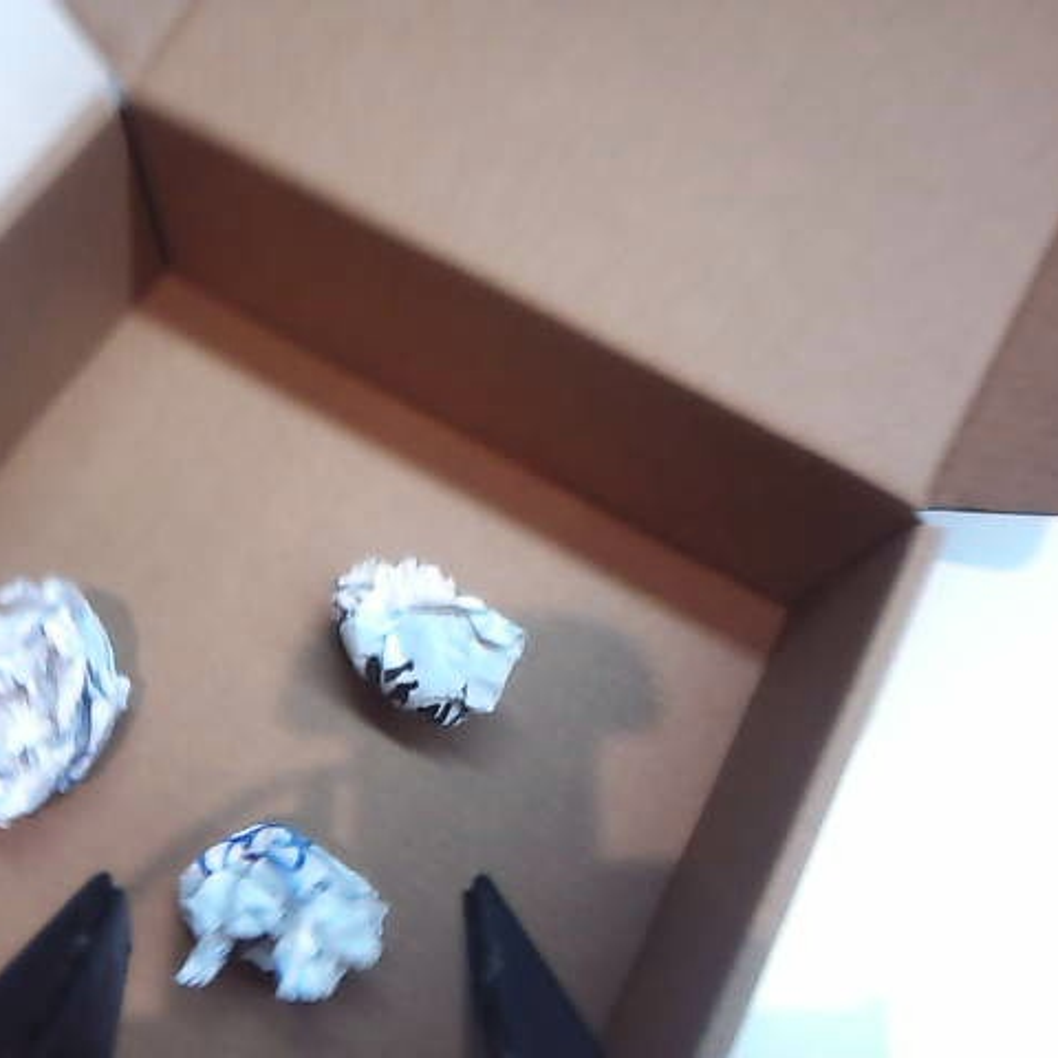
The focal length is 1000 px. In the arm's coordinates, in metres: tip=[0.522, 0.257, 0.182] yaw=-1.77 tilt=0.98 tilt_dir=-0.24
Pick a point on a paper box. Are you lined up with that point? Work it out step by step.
Paper box: pixel (602, 265)
Spot straight below the gripper: (314, 951)
Error right in the picture: about 0.055 m
Error up in the picture: about 0.137 m
Picture right, in the arm's axes = (cos(yaw), sin(yaw)) = (cos(-1.77), sin(-1.77)) = (-0.198, -0.980)
Picture up, in the arm's axes = (-sin(yaw), cos(yaw)) = (0.980, -0.198)
Move = error right * picture right + error up * picture up = 0.055 * (-0.198, -0.980) + 0.137 * (0.980, -0.198) = (0.123, -0.081) m
Goal = tip + move = (0.522, 0.257) + (0.123, -0.081) = (0.645, 0.176) m
Distance to move = sqrt(0.123^2 + (-0.081)^2) = 0.147 m
Lined up (within 0.02 m)? 0.147 >= 0.02, so no
